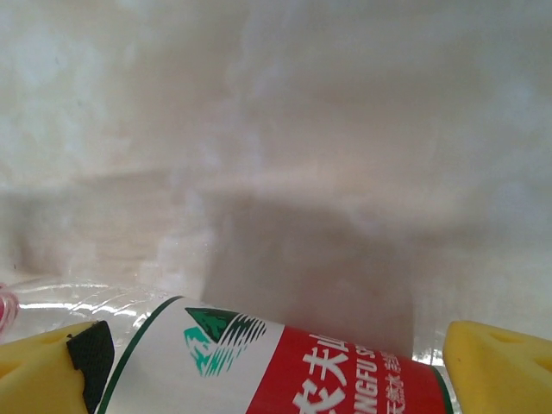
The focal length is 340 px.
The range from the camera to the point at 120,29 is 5.1 in.
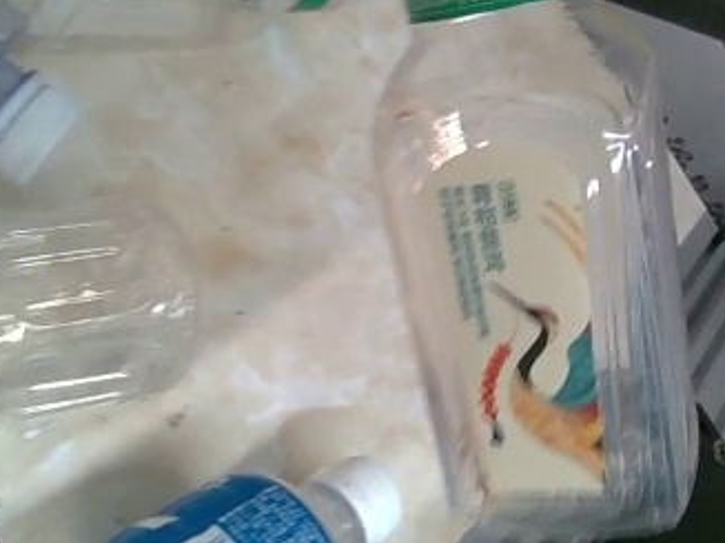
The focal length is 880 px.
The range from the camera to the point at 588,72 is 6.4 in.
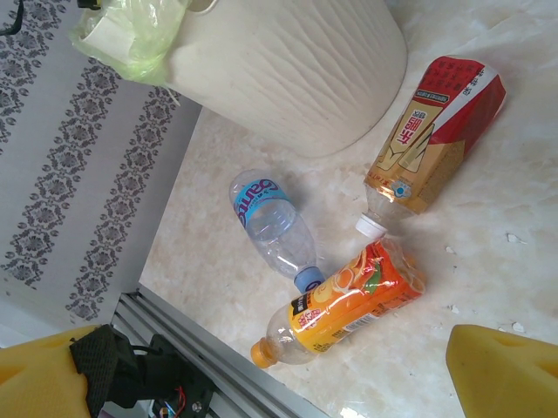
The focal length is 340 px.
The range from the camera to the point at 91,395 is 3.3 in.
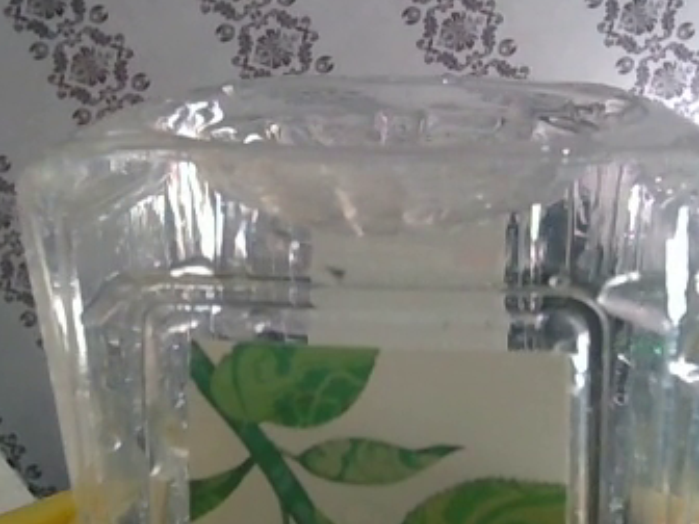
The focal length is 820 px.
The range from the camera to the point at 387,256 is 2.8 in.
